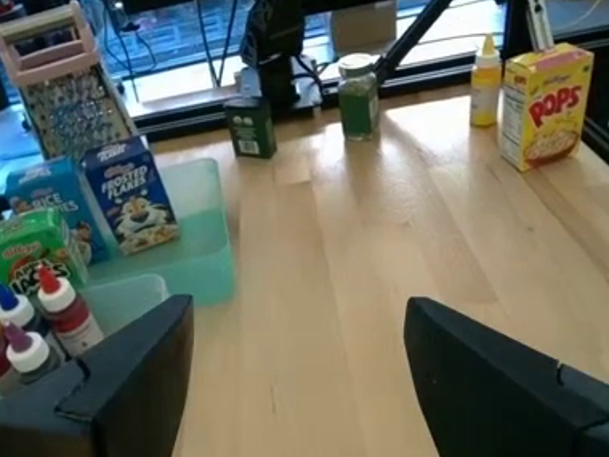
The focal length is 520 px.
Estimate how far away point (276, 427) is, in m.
0.405
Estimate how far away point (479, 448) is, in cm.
7.7
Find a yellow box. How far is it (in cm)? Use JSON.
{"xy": [545, 76], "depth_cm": 53.0}
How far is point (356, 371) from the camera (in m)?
0.430
